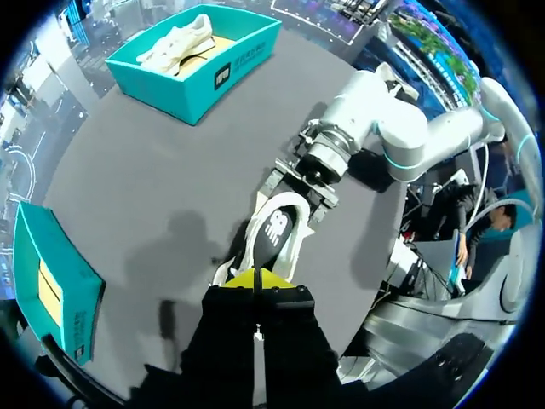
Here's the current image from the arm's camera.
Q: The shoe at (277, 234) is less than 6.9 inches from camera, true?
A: no
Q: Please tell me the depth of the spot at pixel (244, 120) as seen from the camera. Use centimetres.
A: It's roughly 38 centimetres from the lens.
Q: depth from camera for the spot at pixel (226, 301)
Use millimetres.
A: Maybe 67 millimetres.
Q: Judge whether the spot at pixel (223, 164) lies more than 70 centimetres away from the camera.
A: no
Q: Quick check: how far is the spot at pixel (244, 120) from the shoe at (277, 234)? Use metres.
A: Around 0.26 metres, point to point.
